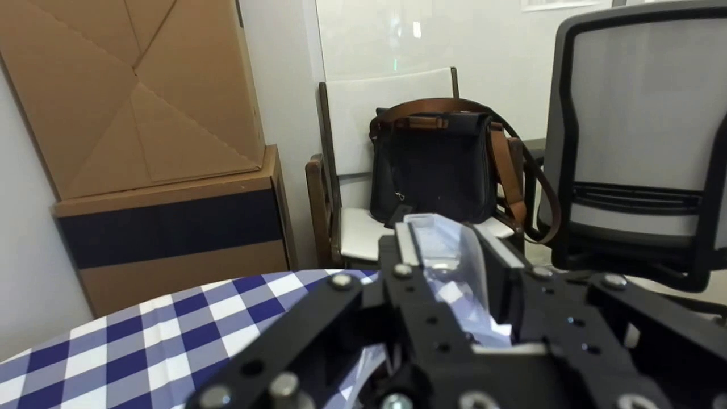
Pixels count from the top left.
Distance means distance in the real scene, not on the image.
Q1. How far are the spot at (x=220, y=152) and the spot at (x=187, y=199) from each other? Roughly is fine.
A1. 148 millimetres

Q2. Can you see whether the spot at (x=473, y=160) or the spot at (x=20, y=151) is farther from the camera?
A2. the spot at (x=473, y=160)

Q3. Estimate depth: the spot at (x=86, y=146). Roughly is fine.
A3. 926 millimetres

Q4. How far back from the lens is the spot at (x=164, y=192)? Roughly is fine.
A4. 1010 millimetres

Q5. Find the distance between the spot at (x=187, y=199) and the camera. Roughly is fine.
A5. 1030 millimetres

